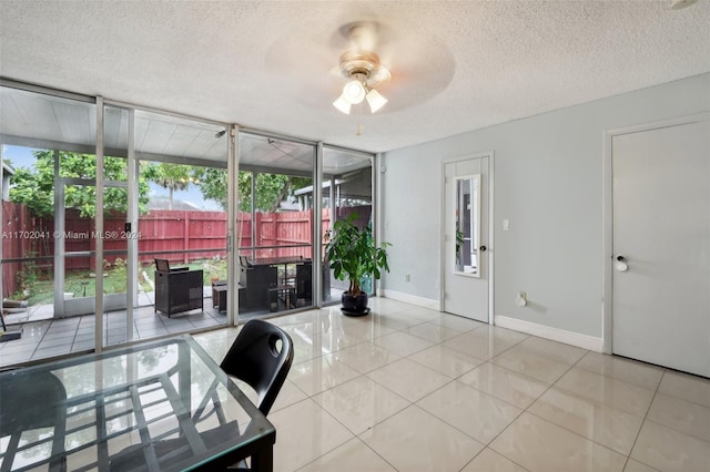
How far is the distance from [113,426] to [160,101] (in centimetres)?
309

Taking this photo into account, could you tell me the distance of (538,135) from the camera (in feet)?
11.5

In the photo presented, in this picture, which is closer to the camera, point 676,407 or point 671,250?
point 676,407

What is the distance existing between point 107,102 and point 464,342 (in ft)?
14.1

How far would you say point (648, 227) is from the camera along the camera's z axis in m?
2.82

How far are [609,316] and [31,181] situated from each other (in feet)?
18.5

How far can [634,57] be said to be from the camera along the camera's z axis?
231 centimetres

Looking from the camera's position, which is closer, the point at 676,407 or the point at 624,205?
the point at 676,407

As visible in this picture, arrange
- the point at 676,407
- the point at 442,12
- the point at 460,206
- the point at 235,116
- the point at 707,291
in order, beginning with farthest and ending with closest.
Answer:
1. the point at 460,206
2. the point at 235,116
3. the point at 707,291
4. the point at 676,407
5. the point at 442,12

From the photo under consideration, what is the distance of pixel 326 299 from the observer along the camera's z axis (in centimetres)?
501

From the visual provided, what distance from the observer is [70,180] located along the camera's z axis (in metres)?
3.10

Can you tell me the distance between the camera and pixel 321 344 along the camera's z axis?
3311 mm

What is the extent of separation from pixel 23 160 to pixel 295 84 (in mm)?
2664

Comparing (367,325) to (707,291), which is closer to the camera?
(707,291)

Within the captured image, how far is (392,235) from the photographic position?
17.4 ft

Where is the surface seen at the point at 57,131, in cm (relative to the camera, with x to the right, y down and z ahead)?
(-293, -103, 311)

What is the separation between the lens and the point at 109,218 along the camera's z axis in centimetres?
314

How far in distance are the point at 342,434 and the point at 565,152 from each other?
3.38 metres

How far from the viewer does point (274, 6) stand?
1.79m

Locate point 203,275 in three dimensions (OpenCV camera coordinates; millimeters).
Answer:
(-1974, 513, 4125)

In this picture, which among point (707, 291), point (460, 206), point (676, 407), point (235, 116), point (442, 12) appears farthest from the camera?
point (460, 206)

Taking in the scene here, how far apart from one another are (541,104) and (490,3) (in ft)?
6.04

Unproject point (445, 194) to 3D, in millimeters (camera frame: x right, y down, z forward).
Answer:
(1282, -590, 4484)
